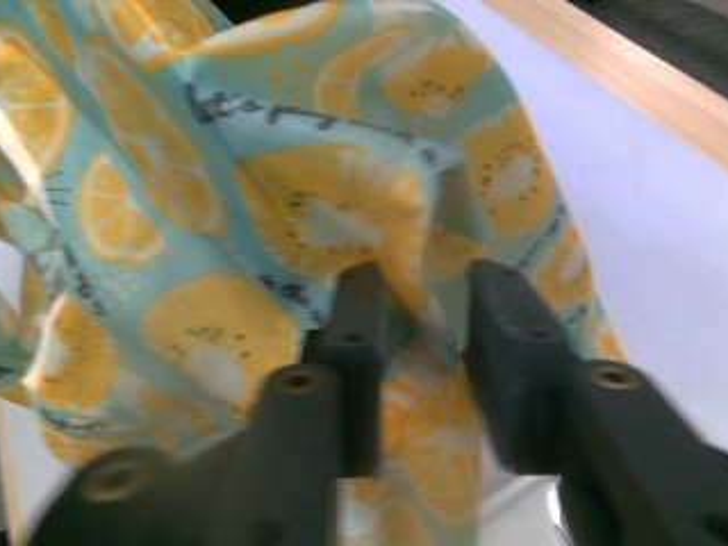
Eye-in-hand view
Is pixel column 635, row 55 farther from the camera than pixel column 19, row 510? Reply YES or NO.
Answer: YES
How far off is pixel column 651, row 105 from pixel column 19, row 510?
Answer: Pixel column 19, row 510 and pixel column 651, row 105 sit about 20.6 in from each other.
Is pixel column 108, row 178 at a shallower depth than pixel column 651, row 105? Reply YES or NO.
Answer: YES
How far away does pixel column 676, row 240 sit from the point where this was shot?
Answer: The distance from the camera to pixel column 676, row 240 comes out to 12.0 in.
Camera-to-pixel column 663, row 408 range?
Answer: The estimated depth of pixel column 663, row 408 from the camera is 2.5 in.
Measure how far pixel column 676, row 240 and pixel column 635, row 55 are from each other.
Answer: The estimated distance from pixel column 635, row 55 to pixel column 676, row 240 is 7.5 in.
Camera distance of pixel column 515, row 506?
Answer: The distance from the camera to pixel column 515, row 506 comes out to 9.9 in.
